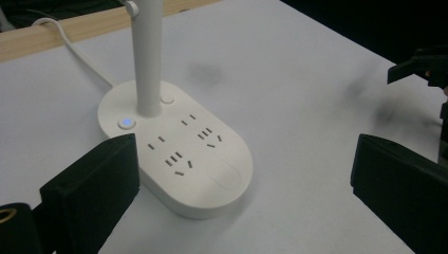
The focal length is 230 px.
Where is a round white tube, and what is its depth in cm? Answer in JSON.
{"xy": [147, 20], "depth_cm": 15.8}
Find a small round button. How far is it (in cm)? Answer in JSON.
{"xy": [126, 124], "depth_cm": 22.2}
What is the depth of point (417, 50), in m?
0.342
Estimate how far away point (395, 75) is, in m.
0.340
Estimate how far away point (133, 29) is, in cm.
16.7
